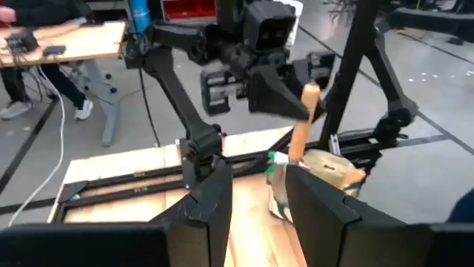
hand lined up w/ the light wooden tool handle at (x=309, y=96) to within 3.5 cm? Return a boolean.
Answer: False
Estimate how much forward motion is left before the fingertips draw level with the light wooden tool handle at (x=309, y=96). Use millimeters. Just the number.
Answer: 141
